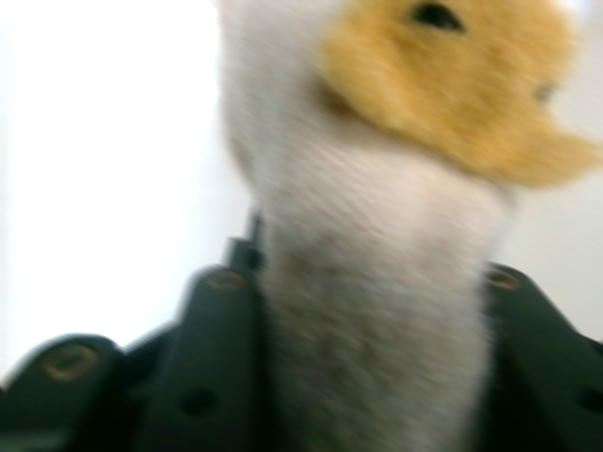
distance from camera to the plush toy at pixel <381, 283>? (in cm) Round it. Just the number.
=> 6
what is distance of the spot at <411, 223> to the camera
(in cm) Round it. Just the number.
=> 6
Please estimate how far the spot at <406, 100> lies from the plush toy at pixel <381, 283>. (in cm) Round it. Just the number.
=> 3
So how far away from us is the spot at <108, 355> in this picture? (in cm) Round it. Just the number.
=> 6
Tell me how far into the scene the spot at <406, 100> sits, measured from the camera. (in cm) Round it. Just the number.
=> 6
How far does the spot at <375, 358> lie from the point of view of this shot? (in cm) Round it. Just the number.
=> 6
